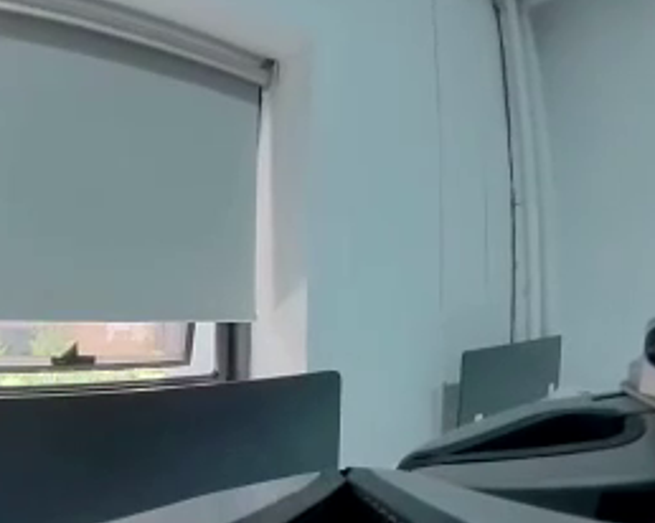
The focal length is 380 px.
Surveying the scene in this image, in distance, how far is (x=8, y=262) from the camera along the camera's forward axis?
1.974ft

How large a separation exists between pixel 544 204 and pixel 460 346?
2.813ft

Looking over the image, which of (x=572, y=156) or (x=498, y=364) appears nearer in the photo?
(x=498, y=364)

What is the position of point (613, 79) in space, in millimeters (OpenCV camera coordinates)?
(1321, -879, 1444)

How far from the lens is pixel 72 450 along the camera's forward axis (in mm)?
440

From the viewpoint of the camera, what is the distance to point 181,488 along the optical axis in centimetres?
52.1

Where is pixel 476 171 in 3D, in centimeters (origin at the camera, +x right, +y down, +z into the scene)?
(55.0, -34.3, 135.4)

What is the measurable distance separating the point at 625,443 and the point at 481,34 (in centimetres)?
192.9

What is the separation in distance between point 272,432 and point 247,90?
833 millimetres

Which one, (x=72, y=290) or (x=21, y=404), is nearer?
(x=21, y=404)

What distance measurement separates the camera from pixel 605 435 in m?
0.121

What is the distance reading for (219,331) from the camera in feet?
3.202

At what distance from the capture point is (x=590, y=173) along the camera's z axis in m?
1.511

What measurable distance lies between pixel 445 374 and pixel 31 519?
42.10 inches

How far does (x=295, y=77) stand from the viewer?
3.029 ft

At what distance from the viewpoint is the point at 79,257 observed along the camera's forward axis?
68.7 centimetres

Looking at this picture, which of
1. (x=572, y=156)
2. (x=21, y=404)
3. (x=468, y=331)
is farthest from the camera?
(x=572, y=156)

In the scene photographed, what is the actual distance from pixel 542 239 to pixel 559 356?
518 millimetres

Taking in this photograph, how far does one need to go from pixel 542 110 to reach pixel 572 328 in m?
1.063

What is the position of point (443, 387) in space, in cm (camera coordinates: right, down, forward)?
(35.4, 38.8, 110.6)

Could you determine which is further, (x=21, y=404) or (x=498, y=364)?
(x=498, y=364)

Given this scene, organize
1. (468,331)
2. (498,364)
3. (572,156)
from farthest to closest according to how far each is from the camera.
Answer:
(572,156) → (468,331) → (498,364)

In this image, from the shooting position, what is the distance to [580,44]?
1.560 m
